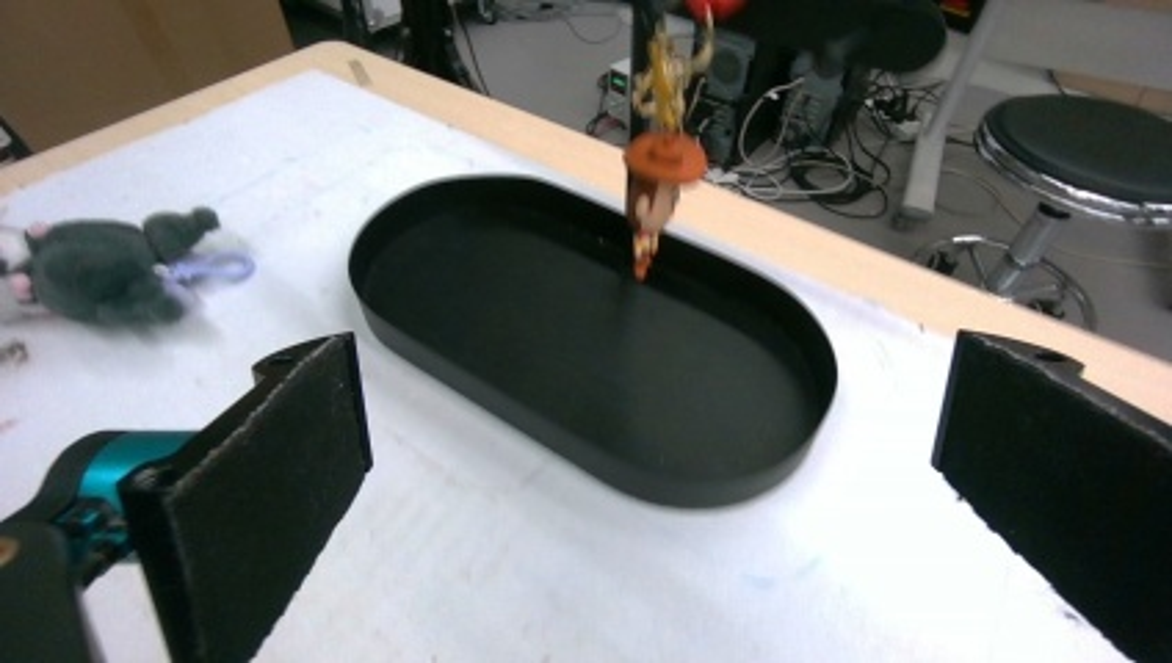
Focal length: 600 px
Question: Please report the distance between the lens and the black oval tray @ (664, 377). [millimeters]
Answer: 338 mm

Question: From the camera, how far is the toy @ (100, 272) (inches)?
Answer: 13 in

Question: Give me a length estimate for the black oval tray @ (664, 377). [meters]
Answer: 0.29 m

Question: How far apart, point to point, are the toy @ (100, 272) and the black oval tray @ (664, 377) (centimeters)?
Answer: 32 cm

